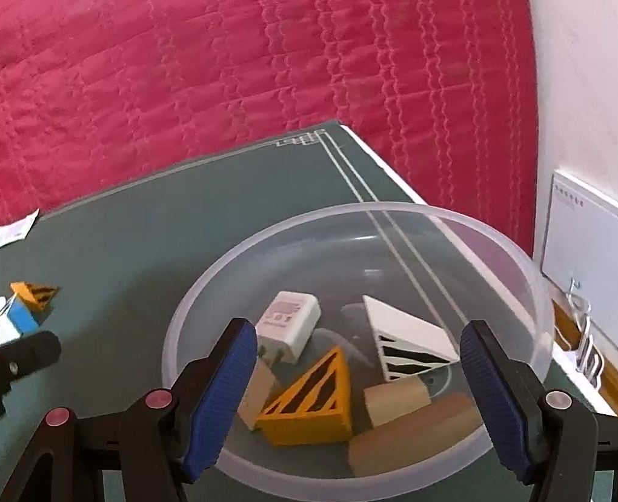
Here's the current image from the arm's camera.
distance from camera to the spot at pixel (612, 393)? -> 67.0 cm
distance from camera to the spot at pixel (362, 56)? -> 63.8 cm
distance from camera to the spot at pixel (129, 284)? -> 34.7 cm
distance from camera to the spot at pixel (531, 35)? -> 64.4 cm
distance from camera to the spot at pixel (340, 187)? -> 41.8 cm
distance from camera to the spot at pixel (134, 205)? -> 53.0 cm
